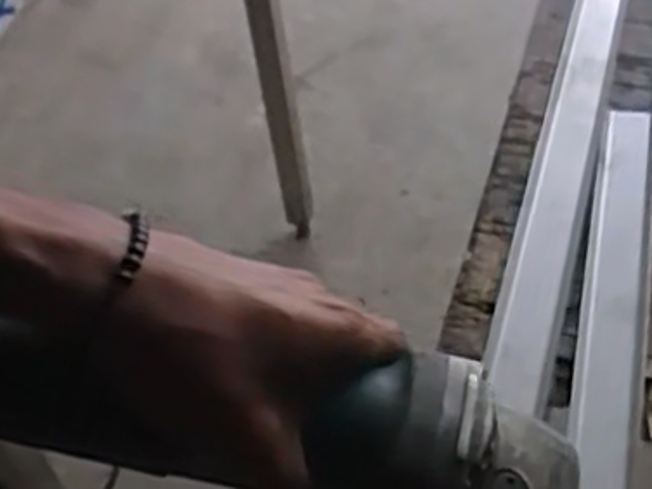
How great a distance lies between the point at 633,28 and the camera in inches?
33.97

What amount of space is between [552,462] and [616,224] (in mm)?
301

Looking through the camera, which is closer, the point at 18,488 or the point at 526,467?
the point at 526,467

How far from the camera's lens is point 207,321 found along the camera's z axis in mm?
393

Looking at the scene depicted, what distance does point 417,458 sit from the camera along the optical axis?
1.377ft

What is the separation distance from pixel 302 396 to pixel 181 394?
0.047m

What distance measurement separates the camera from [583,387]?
0.651 meters

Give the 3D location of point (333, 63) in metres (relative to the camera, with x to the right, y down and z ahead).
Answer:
(0.020, -0.341, 2.128)

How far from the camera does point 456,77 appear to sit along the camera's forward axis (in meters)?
2.006

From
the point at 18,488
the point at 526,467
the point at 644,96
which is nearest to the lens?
the point at 526,467

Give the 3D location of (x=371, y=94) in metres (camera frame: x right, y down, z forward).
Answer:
(0.088, -0.275, 2.053)

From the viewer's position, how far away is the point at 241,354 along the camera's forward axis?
397 mm

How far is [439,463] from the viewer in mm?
418

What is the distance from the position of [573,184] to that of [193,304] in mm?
419

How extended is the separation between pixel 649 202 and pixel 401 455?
0.388m

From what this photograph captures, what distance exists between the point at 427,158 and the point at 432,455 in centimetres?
148.7

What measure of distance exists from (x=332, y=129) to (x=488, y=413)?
160.0cm

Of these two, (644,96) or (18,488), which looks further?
(18,488)

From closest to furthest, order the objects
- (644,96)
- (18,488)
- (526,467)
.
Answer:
1. (526,467)
2. (644,96)
3. (18,488)

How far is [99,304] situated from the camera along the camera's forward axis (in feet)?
1.269

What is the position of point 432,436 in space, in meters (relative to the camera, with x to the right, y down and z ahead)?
(0.041, 0.074, 0.423)

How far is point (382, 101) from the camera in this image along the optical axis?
2032 mm
